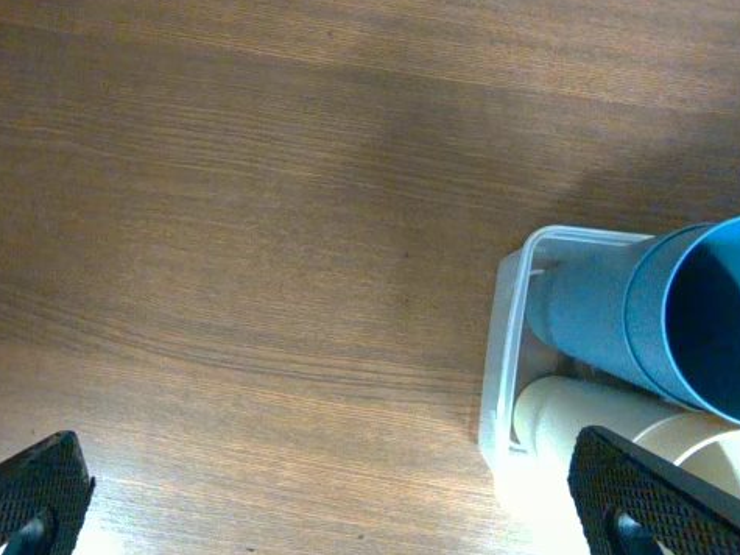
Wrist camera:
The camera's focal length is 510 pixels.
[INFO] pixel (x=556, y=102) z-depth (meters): 0.434
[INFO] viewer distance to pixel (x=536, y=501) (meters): 0.406
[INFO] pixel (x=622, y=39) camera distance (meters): 0.439
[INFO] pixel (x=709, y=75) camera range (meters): 0.439
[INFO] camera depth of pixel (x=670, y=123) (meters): 0.436
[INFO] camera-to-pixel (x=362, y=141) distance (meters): 0.427
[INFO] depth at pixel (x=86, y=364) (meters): 0.410
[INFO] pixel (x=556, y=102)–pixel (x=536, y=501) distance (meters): 0.325
